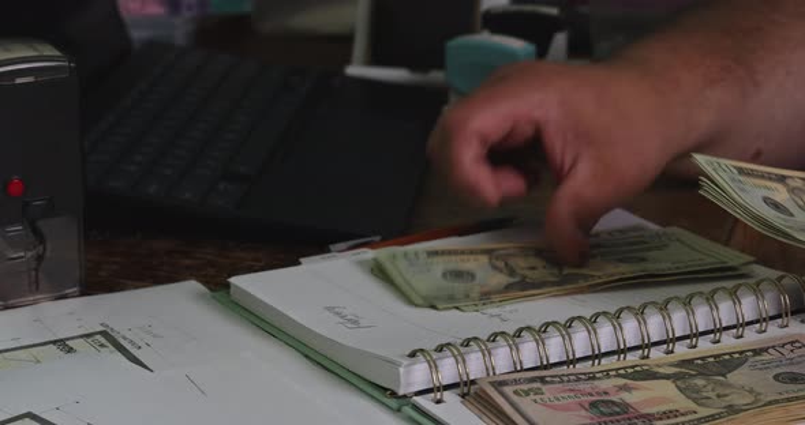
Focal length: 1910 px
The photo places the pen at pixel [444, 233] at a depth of 0.986 m.
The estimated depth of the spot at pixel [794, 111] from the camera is 1.100 m.
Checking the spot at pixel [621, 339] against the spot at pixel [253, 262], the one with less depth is the spot at pixel [621, 339].
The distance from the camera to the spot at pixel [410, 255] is 0.933 m.
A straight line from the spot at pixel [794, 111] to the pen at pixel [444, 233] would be 0.244 m long.
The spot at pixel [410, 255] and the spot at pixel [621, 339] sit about 0.137 m from each other.
